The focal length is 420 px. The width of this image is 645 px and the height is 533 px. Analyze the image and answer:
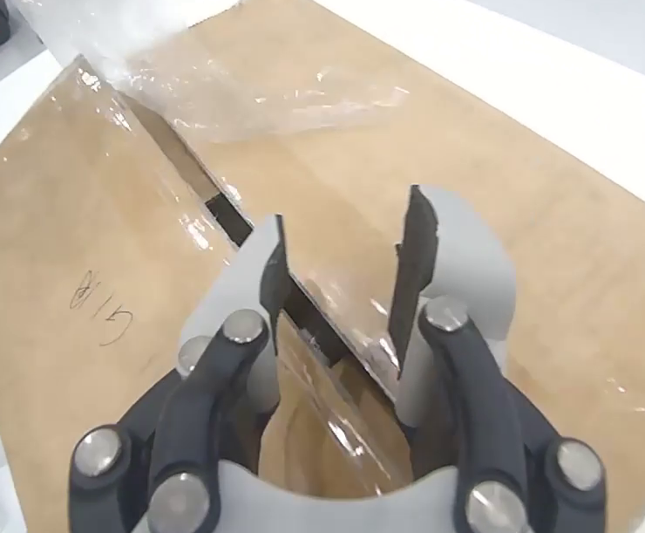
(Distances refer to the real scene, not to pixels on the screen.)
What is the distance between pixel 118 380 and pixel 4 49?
7.445ft

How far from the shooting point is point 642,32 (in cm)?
110.8

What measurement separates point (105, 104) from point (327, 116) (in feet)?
0.397

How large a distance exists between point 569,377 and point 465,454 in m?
0.075

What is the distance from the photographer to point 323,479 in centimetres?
12.8

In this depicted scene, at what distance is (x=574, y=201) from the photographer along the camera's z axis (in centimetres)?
14.1

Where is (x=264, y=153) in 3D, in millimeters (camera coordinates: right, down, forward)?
(-26, -48, 177)

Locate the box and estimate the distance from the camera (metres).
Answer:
[572, 269], 0.132 metres

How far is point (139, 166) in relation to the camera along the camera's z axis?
19.0cm

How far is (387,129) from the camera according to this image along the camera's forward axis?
6.75 inches

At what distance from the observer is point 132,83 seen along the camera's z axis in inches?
8.12

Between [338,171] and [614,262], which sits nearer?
[614,262]

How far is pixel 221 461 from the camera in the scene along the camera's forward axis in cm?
6.9

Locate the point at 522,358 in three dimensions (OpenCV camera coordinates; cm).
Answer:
(6.0, 2.9, 12.6)

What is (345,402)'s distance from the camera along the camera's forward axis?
0.134 metres

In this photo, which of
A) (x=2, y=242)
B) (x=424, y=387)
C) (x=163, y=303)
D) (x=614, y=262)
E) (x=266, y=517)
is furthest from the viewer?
(x=2, y=242)

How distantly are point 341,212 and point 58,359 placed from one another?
4.93 inches

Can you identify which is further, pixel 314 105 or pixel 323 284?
pixel 314 105
